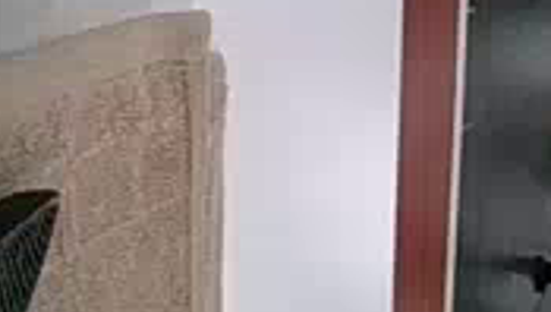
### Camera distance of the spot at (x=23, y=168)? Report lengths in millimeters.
About 212 millimeters.

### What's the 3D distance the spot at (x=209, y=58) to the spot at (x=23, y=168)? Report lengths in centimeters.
About 8.1 centimeters.

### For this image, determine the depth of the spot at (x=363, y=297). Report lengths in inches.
About 16.7 inches.

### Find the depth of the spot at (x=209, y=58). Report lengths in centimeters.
About 26.0 centimeters.

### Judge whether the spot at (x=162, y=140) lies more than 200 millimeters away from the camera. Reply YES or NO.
YES.

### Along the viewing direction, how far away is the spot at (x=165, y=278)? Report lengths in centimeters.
About 27.0 centimeters.

